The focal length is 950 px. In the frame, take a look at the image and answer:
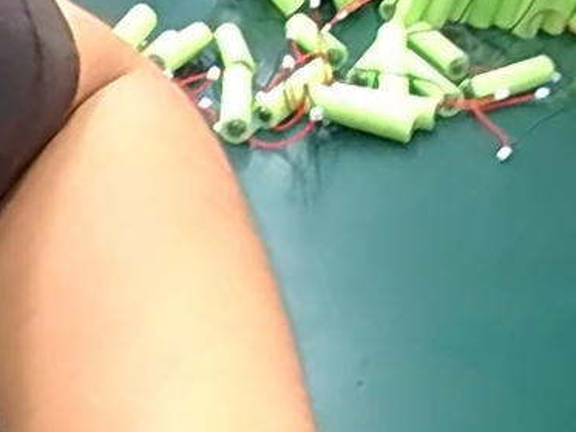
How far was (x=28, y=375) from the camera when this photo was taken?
0.232 metres

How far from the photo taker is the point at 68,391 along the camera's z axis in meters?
0.219

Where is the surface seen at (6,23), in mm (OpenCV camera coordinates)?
(-74, -50, 255)

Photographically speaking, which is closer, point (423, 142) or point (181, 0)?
point (423, 142)

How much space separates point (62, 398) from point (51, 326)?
22 mm

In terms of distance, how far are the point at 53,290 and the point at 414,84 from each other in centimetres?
23.9

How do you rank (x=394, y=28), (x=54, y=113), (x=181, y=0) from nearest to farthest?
(x=54, y=113)
(x=394, y=28)
(x=181, y=0)

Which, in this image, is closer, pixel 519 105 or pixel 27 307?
pixel 27 307

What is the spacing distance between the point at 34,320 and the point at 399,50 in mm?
294

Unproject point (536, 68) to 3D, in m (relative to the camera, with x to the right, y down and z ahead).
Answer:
(0.122, -0.072, 0.465)

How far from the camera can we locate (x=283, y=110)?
0.419m

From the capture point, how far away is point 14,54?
253 millimetres

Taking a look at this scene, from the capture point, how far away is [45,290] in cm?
24.2

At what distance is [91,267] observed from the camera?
243 millimetres

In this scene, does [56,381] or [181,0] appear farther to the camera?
[181,0]

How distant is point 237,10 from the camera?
55.9 centimetres

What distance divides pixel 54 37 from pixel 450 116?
9.01 inches

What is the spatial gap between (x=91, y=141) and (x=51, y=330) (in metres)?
0.064

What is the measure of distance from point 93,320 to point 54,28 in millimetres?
91

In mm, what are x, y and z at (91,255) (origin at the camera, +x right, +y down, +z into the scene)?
(-50, 10, 246)

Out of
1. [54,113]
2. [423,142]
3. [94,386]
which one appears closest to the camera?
[94,386]

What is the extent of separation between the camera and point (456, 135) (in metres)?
0.434

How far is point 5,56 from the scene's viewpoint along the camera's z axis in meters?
0.250
